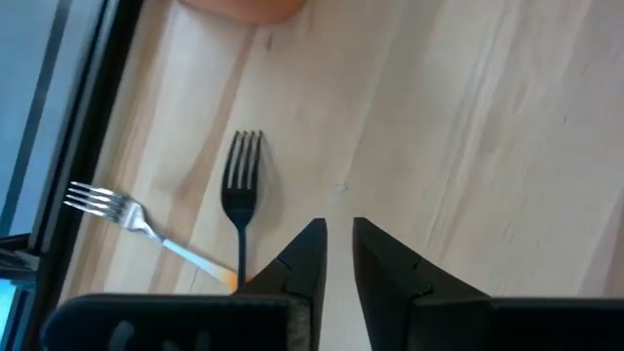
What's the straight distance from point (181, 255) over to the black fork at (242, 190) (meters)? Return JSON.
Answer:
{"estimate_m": 0.064}
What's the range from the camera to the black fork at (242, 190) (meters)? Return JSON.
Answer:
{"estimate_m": 0.199}
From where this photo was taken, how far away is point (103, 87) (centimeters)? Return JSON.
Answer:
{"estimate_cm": 22.1}
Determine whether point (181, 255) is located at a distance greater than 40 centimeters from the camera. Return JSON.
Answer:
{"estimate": false}
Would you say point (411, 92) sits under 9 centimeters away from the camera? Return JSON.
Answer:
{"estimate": false}
